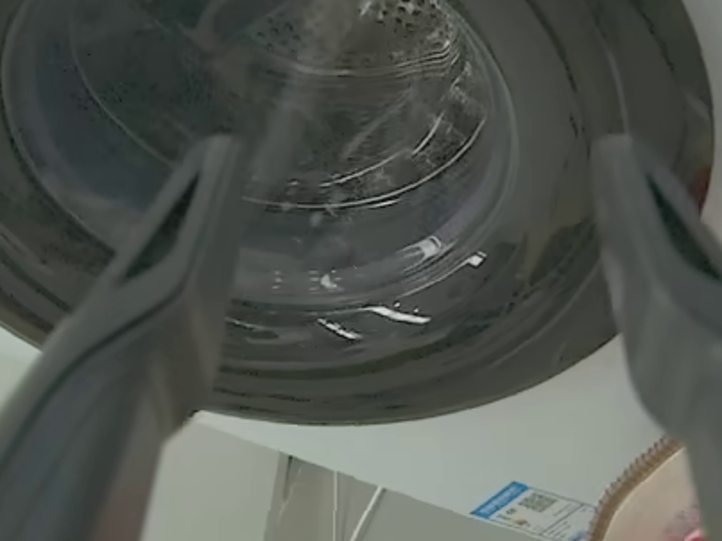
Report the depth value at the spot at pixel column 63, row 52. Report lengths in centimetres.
50 cm.
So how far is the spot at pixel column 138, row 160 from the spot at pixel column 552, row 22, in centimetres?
31 cm.
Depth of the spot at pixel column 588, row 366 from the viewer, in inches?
25 in.
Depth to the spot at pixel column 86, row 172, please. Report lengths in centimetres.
59 cm.
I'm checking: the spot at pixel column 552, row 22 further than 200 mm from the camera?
Yes.
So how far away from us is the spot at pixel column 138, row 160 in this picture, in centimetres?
59 cm.
